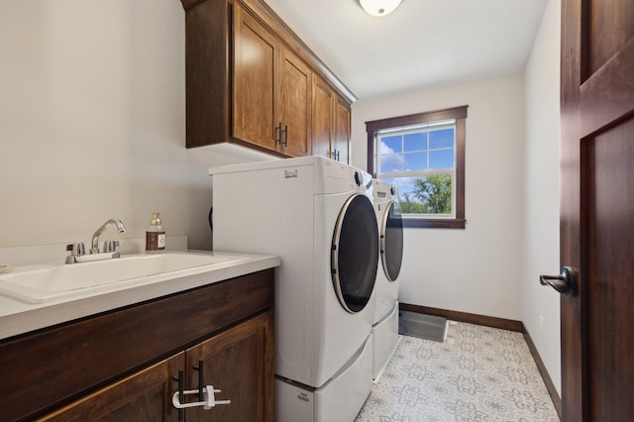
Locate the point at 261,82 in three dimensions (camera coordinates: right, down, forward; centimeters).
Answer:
(-33, -76, 166)

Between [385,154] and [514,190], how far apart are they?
1329 millimetres

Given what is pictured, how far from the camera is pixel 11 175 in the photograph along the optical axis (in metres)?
1.01

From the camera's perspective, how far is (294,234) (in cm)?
117

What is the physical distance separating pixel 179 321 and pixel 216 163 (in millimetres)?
1238

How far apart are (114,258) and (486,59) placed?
117 inches

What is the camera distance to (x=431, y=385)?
1752mm

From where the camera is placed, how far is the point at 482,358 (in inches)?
81.9

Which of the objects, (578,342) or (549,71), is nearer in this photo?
(578,342)

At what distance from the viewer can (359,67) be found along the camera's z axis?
2516 mm

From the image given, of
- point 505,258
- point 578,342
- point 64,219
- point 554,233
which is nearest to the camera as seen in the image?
point 578,342

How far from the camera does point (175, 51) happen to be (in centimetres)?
157

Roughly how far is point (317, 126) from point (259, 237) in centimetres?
130

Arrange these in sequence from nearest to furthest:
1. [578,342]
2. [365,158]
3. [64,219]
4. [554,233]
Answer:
[578,342] → [64,219] → [554,233] → [365,158]

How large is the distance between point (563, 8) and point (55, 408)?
1.49 meters

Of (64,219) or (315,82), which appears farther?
(315,82)

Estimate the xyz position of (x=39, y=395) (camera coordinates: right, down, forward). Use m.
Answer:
(-0.51, 0.34, 0.52)

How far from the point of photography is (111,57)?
4.24ft

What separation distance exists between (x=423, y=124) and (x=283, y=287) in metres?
2.57

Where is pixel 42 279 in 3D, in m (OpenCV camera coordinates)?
(-0.90, 0.23, 0.92)

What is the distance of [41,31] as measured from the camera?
3.54ft

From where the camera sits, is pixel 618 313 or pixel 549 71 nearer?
pixel 618 313

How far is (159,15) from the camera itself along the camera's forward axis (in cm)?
149
